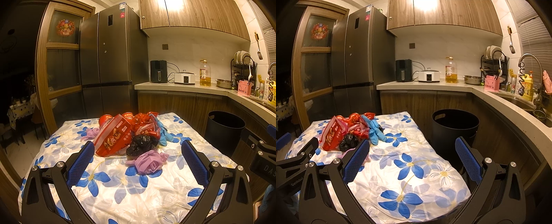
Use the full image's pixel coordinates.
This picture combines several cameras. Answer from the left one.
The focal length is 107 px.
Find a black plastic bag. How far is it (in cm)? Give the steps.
Location: (141, 143)
Endpoints: (125, 152), (154, 137)
Span in pixels = √((154 - 125)² + (152 - 137)²) = 33 px
Physical span ≈ 9.5 cm
Depth = focal length · physical span / span in pixels = 107 · 9.5 / 33 = 30.8 cm
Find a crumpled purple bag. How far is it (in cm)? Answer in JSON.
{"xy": [149, 162], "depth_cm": 25.9}
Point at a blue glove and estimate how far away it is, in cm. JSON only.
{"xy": [163, 136], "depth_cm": 37.9}
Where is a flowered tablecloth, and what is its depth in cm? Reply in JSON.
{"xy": [120, 186], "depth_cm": 21.5}
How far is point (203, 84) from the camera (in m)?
1.10
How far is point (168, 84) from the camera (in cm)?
106.6
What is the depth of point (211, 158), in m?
0.27
